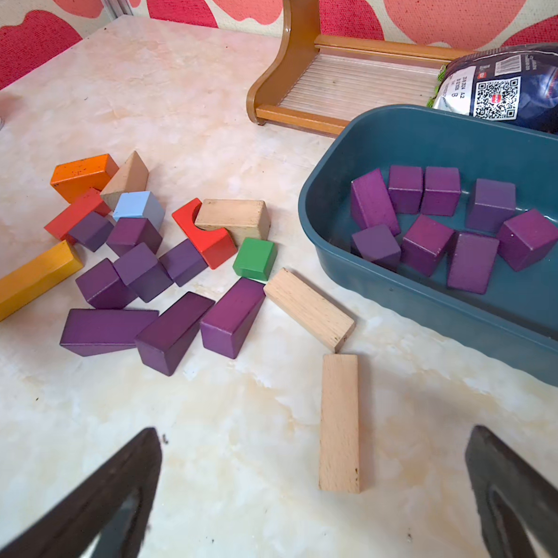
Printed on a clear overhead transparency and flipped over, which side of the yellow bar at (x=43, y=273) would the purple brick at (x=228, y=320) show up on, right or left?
left
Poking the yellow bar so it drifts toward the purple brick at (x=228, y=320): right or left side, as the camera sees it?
left
